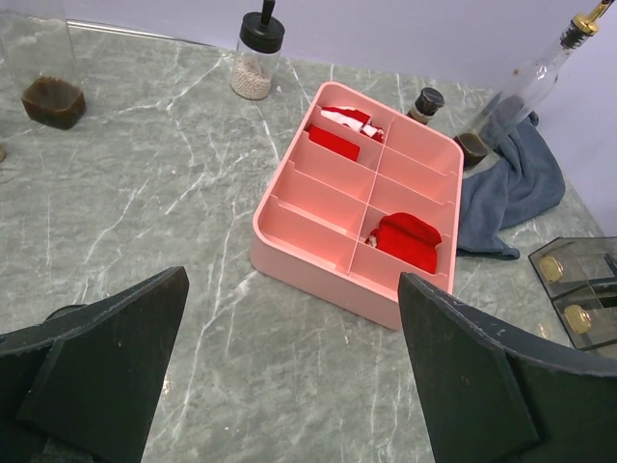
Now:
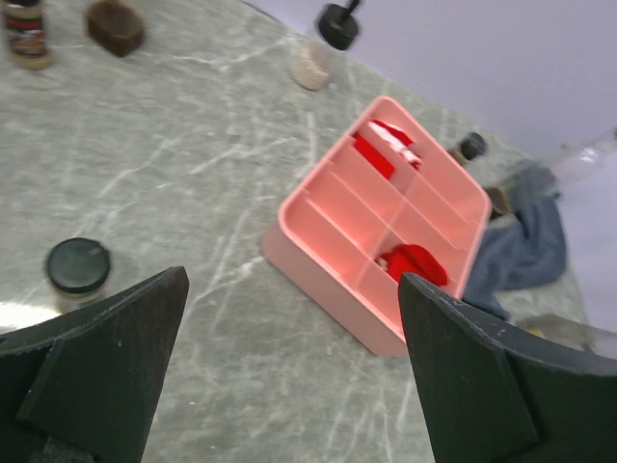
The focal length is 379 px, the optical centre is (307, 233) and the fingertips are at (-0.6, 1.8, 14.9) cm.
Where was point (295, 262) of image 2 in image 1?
[285, 266]
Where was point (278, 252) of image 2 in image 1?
[268, 262]
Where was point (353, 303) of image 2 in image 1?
[355, 288]
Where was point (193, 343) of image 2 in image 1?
[212, 372]
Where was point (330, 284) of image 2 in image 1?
[326, 277]
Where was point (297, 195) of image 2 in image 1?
[266, 203]
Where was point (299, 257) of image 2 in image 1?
[286, 260]
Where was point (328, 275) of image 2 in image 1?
[321, 269]
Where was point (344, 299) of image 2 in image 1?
[346, 287]
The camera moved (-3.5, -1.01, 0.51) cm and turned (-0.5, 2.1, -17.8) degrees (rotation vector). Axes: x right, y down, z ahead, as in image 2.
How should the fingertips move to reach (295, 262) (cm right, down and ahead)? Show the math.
Match in image 1: (285, 266)
Lens distortion: small
Without the rotation = (285, 266) rotated by (0.5, -2.1, 17.8) degrees = (263, 252)
Shift in x = 263 - 295 = -32 px
Pixels from centre = 263 - 307 = -44 px
Depth = (focal length · move right - pixels from centre · move ahead) / shift = (379 · (-3.5) - (-44) · 0.51) / (-32) = (-1326.5 - (-22.44)) / (-32) = -1304.06 / (-32) = 40.8 cm
Right of the camera = (x - centre x) · depth / focal length = (295 - 307) · 40.8 / 379 = -1.3 cm
Down from the camera = (y - centre y) · depth / focal length = (262 - 233) · 40.8 / 379 = 3.1 cm
Offset = (right, down, depth) - fingertips = (-1.3, 3.1, 40.8) - (-0.6, 1.8, 14.9) = (-0.7, 1.3, 25.9) cm
Between the fingers? no
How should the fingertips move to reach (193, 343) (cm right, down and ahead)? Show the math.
Match in image 1: (212, 372)
Lens distortion: small
Without the rotation = (212, 372) rotated by (0.5, -2.1, 17.8) degrees = (160, 332)
Shift in x = 160 - 193 = -33 px
Pixels from centre = 160 - 307 = -147 px
Depth = (focal length · move right - pixels from centre · move ahead) / shift = (379 · (-3.5) - (-147) · 0.51) / (-33) = (-1326.5 - (-74.97)) / (-33) = -1251.53 / (-33) = 37.9 cm
Right of the camera ≈ -11.5 cm
Down from the camera ≈ 11.1 cm
Offset = (right, down, depth) - fingertips = (-11.5, 11.1, 37.9) - (-0.6, 1.8, 14.9) = (-10.9, 9.3, 23.0) cm
Between the fingers? no
